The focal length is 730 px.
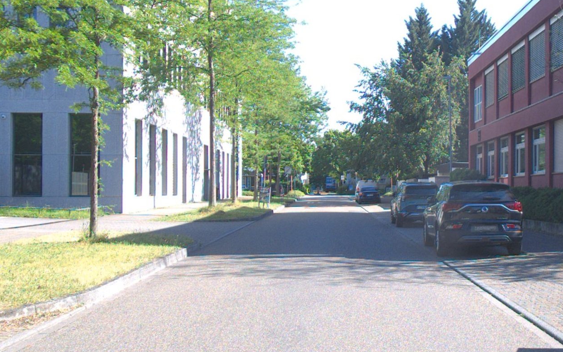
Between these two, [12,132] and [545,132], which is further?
[12,132]

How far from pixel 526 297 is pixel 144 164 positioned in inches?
1239

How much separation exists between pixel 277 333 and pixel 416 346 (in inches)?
59.4

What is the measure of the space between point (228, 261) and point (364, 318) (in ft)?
22.6

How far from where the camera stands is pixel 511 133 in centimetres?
3321

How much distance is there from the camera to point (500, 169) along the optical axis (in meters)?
36.1

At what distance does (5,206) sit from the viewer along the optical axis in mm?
35906

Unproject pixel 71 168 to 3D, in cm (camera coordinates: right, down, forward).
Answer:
(-998, -36, 3599)

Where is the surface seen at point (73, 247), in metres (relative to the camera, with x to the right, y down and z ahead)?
(-4.41, 1.46, 16.03)

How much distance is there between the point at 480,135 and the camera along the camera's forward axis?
39.1m

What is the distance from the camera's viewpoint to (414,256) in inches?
624

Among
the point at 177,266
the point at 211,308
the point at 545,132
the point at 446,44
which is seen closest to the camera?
the point at 211,308

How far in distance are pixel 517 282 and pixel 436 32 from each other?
184 feet

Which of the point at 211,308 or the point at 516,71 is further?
the point at 516,71

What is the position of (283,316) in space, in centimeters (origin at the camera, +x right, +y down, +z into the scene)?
(3, 157, 855)

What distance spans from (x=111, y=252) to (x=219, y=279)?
372 cm

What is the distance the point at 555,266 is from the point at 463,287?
3.10 meters

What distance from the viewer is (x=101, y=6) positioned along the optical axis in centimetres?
1489

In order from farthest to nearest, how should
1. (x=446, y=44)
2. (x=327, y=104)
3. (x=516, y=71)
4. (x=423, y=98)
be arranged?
1. (x=327, y=104)
2. (x=446, y=44)
3. (x=423, y=98)
4. (x=516, y=71)

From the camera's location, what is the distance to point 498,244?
51.4 ft

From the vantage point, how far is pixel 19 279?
10767 millimetres

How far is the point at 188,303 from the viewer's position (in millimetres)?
9761

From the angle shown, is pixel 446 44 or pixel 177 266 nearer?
pixel 177 266
